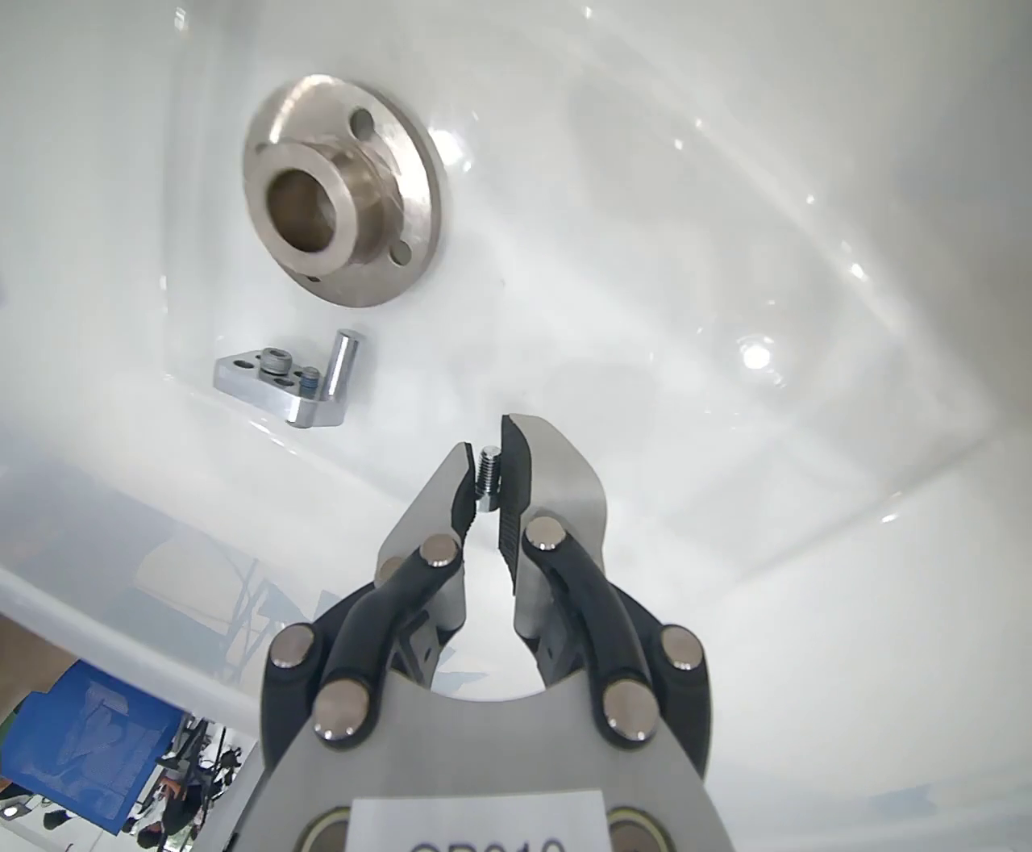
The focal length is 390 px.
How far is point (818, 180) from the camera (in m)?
0.088
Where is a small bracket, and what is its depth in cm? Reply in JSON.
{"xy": [282, 382], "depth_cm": 14.1}
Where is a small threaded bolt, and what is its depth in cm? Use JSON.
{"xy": [485, 483], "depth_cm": 11.9}
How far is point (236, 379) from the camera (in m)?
0.132
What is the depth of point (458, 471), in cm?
11.2
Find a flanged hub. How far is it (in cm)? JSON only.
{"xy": [346, 212], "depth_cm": 9.5}
